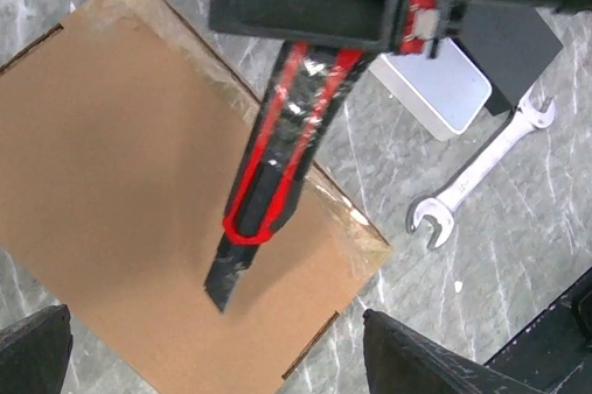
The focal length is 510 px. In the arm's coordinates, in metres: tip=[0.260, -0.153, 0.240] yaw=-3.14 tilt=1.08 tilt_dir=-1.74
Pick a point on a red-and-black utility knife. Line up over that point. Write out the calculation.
Red-and-black utility knife: pixel (267, 175)
Where the gripper would land: (142, 329)
Offset right in the picture ≈ 0.042 m
Offset up in the picture ≈ 0.070 m
Picture right, in the arm's axes = (cos(yaw), sin(yaw)) = (cos(-3.14), sin(-3.14)) = (-1.000, -0.002)
Picture up, in the arm's axes = (-sin(yaw), cos(yaw)) = (0.002, -1.000)
Move = offset right × picture right + offset up × picture up = 0.042 × (-1.000, -0.002) + 0.070 × (0.002, -1.000) = (-0.042, -0.070) m
Goal = tip + move = (0.260, -0.153) + (-0.042, -0.070) = (0.218, -0.223) m
Length of the move = √((-0.042)² + (-0.070)²) = 0.082 m
Lined up before moving (within 0.02 m)? 0.082 ≥ 0.02, so no
